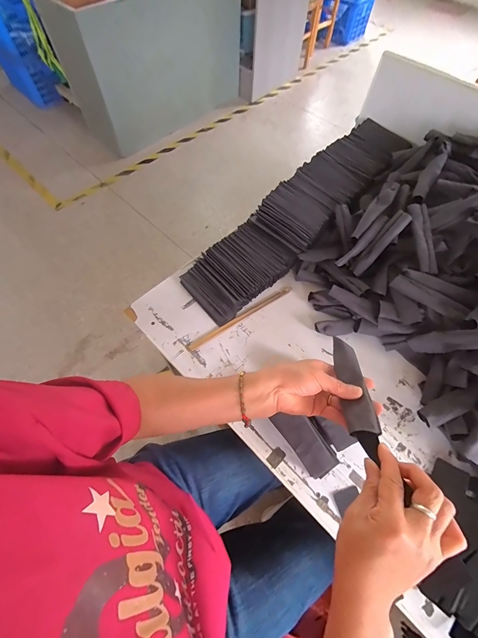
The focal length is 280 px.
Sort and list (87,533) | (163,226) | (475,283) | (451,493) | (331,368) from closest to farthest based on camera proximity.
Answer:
(87,533) < (331,368) < (451,493) < (475,283) < (163,226)

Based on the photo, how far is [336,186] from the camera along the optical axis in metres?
0.689

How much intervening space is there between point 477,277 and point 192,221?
1792mm

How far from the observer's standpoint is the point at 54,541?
205 mm

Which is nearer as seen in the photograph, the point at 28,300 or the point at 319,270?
the point at 319,270

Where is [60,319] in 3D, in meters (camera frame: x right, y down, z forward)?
(-0.961, 0.004, 1.534)

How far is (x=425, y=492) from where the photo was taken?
0.266 metres

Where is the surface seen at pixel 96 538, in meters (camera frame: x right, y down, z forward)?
(-0.115, 0.177, 0.230)

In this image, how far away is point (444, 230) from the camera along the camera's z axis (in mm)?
575

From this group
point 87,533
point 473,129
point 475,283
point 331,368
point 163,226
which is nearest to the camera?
point 87,533

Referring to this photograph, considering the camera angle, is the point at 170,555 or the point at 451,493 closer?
the point at 170,555

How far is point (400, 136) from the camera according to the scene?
30.64 inches

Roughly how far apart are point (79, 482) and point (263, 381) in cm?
21.8

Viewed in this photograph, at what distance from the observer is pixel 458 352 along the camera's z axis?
52.1cm

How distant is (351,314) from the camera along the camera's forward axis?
0.605m

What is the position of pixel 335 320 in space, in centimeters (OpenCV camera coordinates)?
(21.1, 0.3, 62.1)

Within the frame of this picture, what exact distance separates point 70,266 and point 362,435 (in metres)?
1.930

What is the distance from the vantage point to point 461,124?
2.195 ft

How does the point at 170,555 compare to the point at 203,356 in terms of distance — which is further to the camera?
the point at 203,356

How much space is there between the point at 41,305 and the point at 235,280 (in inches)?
57.87

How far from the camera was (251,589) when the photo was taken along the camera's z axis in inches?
18.68

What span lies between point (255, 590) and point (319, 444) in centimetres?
26.9

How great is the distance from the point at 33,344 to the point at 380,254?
167.4 cm
